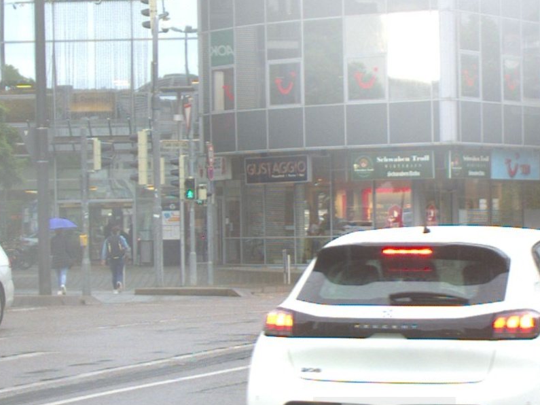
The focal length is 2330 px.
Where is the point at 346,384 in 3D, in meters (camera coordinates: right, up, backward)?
(0.38, -0.91, -11.74)

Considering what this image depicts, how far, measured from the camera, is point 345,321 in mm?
11784

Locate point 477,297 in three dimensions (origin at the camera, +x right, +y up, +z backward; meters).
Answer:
(1.03, -0.47, -11.64)

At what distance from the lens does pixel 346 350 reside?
38.4 ft

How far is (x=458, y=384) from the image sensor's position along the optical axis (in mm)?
11581

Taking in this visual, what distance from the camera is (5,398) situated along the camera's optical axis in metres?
19.0

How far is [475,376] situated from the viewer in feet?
37.9

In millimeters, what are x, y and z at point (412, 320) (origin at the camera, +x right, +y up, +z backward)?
(712, -585, -11671)

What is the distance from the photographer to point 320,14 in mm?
78092

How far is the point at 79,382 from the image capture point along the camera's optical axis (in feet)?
67.9

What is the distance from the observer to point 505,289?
11.8m

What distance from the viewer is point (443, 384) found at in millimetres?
11586
